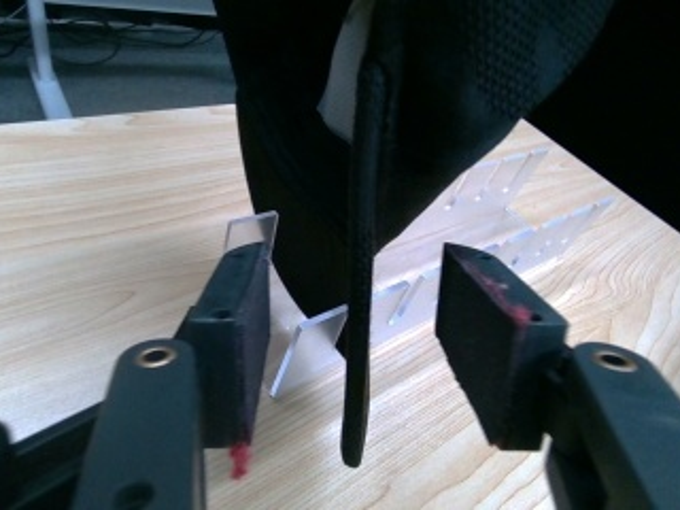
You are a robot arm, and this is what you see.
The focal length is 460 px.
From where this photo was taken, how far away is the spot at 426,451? approximately 245 mm
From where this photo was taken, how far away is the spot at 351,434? approximately 134 mm
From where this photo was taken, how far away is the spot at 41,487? approximately 58 mm
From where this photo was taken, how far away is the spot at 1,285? approximately 231 mm
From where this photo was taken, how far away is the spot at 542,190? approximately 486 mm
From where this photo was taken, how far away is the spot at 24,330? approximately 219 mm
